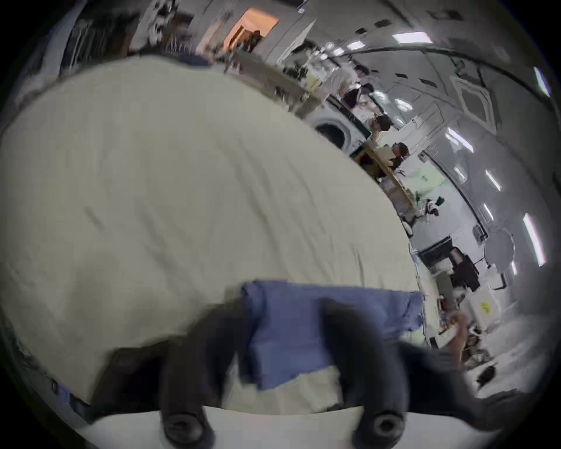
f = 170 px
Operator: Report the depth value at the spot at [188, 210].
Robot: 16.3 cm
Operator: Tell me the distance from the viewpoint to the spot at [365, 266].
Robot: 34.4 cm
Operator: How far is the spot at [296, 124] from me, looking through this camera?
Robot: 68.8 cm
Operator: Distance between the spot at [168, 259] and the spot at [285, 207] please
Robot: 19.2 cm
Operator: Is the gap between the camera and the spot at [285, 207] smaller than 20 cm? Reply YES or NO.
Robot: NO
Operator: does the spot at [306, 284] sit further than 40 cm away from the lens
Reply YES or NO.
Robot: NO
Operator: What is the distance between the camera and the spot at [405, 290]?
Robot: 48.5 cm
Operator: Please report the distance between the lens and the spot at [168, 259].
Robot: 12.7 cm
